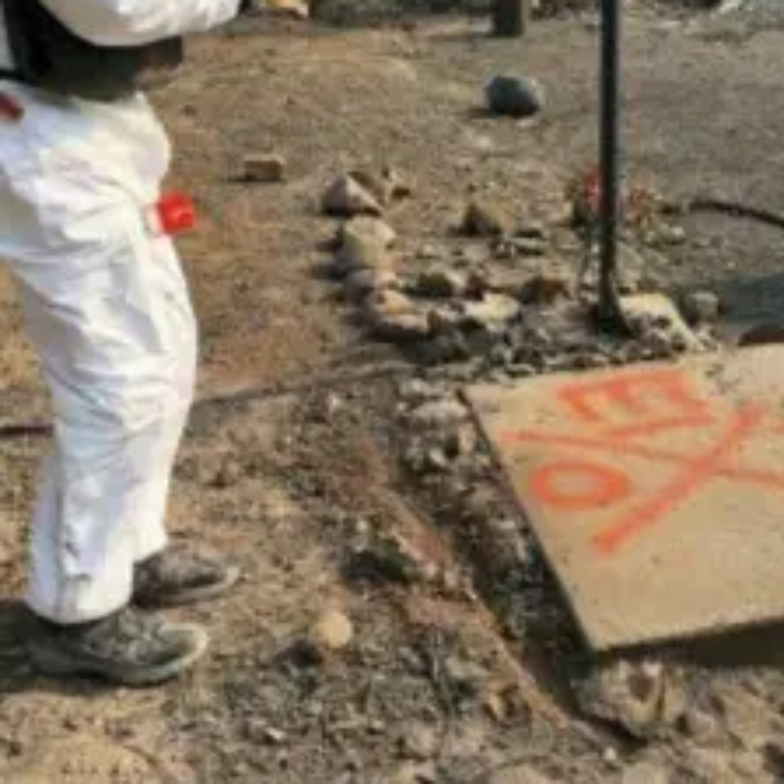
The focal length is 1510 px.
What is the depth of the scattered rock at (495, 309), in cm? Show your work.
Edges: (462, 311), (520, 311)
Physical size ≈ 18.5 cm
Size in the image = 520 − 462 = 58 px
Distance from the camera = focal length × physical size / size in the image = 1510 × 18.5 / 58 = 481.6 cm
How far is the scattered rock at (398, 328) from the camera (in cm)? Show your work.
Edges: (367, 326), (430, 324)
Physical size ≈ 19.9 cm
Size in the image = √((430 − 367)² + (326 − 324)²) = 63 px
Distance from the camera = focal length × physical size / size in the image = 1510 × 19.9 / 63 = 477.0 cm
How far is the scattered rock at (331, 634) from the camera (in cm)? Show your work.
Edges: (346, 613), (318, 650)
Physical size ≈ 9.2 cm
Size in the image = √((346 − 318)² + (650 − 613)²) = 46 px
Distance from the camera = focal length × physical size / size in the image = 1510 × 9.2 / 46 = 302.0 cm
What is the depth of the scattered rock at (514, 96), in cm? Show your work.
Edges: (484, 96), (544, 96)
Physical size ≈ 35.5 cm
Size in the image = 544 − 484 = 60 px
Distance from the camera = focal length × physical size / size in the image = 1510 × 35.5 / 60 = 893.4 cm
